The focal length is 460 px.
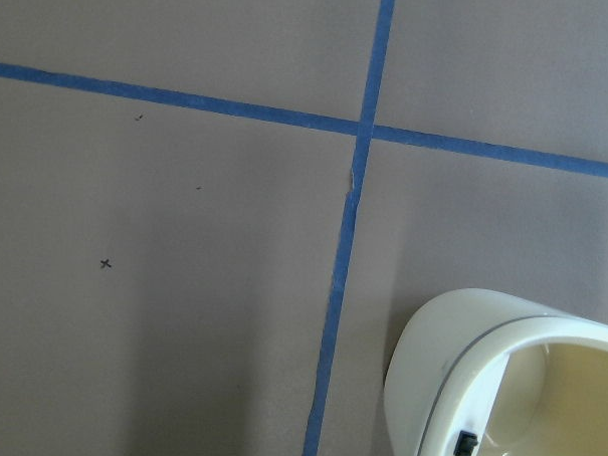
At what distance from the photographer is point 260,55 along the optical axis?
32.8 centimetres

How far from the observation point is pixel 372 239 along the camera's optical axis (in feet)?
1.08

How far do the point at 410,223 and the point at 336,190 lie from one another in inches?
2.28

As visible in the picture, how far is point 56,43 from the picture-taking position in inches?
13.00

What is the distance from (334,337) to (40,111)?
0.26 metres

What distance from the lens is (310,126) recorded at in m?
0.33

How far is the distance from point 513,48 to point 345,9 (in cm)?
12.2

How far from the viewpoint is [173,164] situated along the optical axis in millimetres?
331

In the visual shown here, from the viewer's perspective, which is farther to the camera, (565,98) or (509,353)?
(565,98)

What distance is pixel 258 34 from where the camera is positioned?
1.076 feet

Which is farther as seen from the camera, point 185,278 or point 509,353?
point 185,278

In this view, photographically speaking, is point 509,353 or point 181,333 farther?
point 181,333

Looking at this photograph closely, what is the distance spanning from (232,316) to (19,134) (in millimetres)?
200

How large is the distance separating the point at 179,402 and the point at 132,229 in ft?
0.42

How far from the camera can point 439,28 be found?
326mm

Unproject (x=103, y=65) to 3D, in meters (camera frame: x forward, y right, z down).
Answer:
(0.330, -0.143, -0.115)

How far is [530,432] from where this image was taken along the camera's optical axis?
32.8 cm

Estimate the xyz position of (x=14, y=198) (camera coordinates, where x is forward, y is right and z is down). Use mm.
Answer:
(333, -207, -21)

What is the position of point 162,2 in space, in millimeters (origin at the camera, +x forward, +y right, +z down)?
(329, -101, -160)

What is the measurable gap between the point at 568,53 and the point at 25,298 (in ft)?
1.39

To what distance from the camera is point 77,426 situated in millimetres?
337
